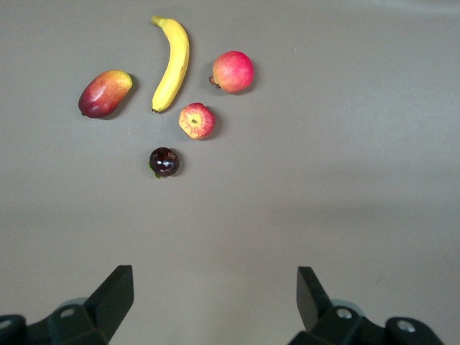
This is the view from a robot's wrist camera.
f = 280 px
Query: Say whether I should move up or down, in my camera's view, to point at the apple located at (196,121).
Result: Up.
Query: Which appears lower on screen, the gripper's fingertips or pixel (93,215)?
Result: The gripper's fingertips.
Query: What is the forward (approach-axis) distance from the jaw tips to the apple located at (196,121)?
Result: 37.6cm.
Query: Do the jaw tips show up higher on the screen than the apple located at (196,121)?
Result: No.
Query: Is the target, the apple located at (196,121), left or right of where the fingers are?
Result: Left.
